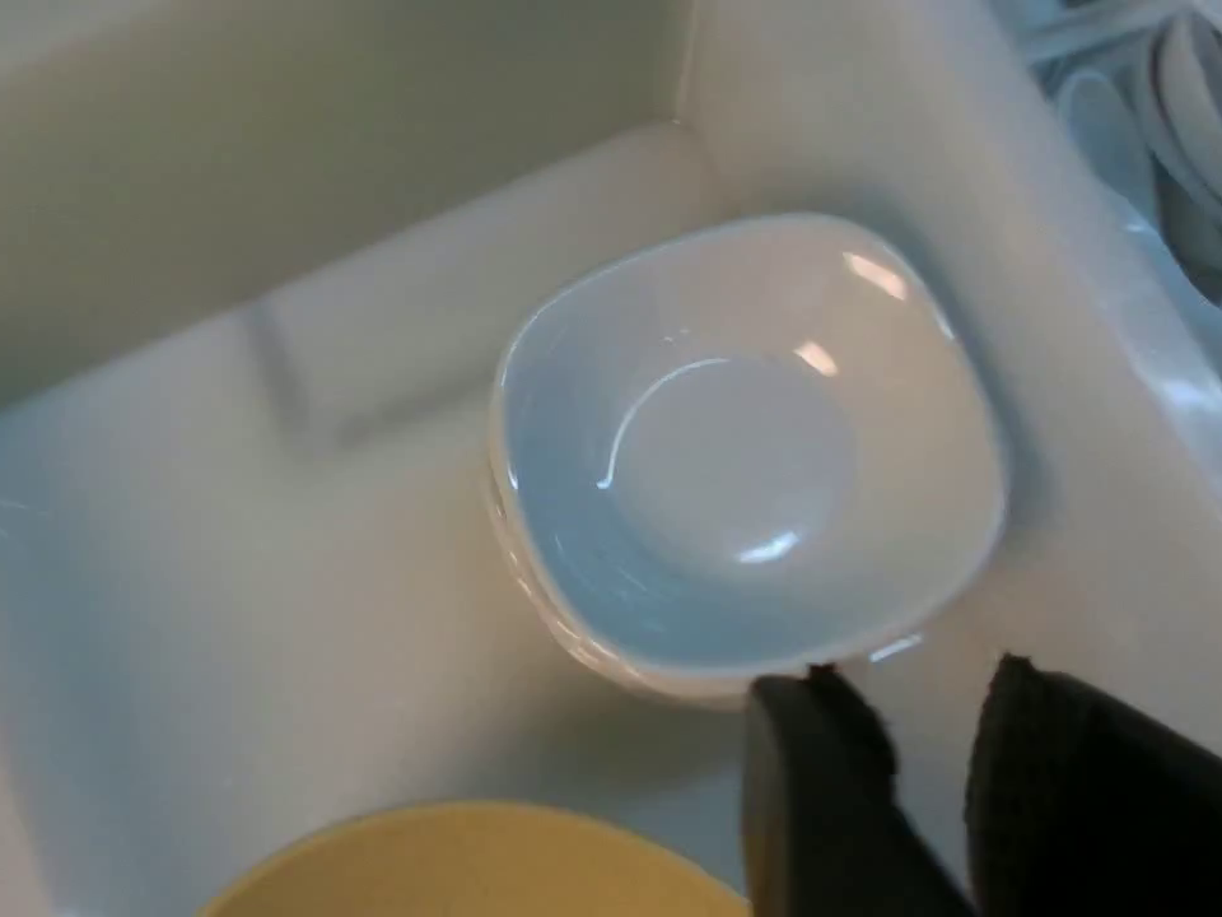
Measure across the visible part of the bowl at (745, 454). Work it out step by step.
Physical size ≈ 13.6 cm
Opposite edges: (506, 551), (969, 365)
Size in pixels = √((969 − 506)² + (551 − 365)²) = 499 px
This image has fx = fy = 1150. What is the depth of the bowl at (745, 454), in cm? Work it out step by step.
Depth = focal length × physical size / size in pixels = 1150 × 13.6 / 499 = 31.3 cm
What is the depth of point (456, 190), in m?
0.46
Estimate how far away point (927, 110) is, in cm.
29.9
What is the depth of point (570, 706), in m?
0.41
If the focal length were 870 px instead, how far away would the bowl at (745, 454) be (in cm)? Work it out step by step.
Depth = focal length × physical size / size in pixels = 870 × 13.6 / 499 = 23.7 cm
